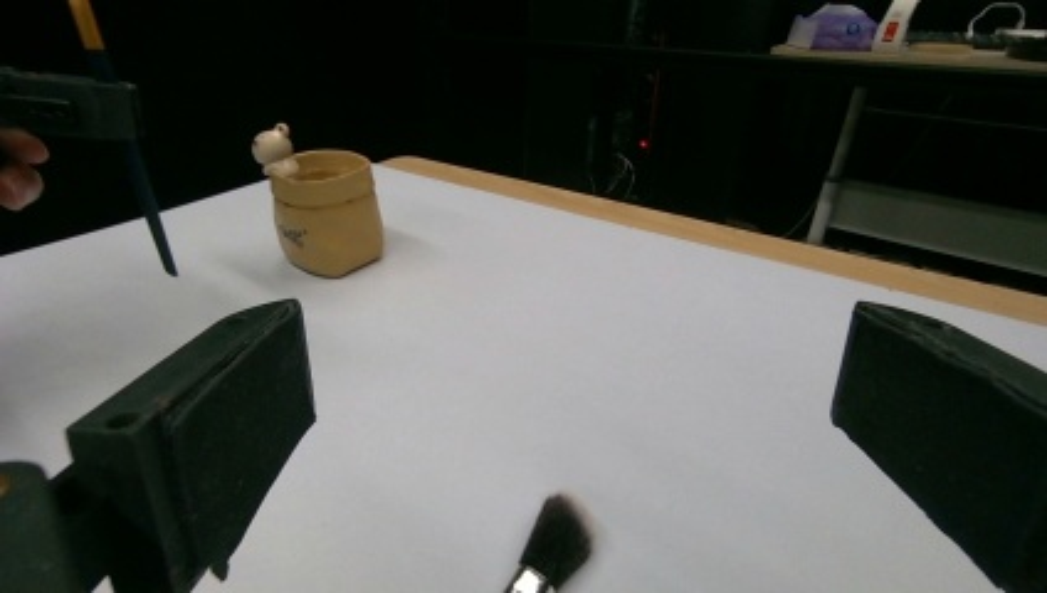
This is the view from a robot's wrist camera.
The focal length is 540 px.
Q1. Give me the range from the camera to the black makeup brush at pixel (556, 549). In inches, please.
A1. It's roughly 7.6 in from the lens.

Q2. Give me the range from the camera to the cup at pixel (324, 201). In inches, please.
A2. It's roughly 14.7 in from the lens.

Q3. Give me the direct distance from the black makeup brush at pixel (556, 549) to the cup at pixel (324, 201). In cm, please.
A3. It's about 28.3 cm.

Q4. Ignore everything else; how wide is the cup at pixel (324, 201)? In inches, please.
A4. Best guess: 3.0 in.

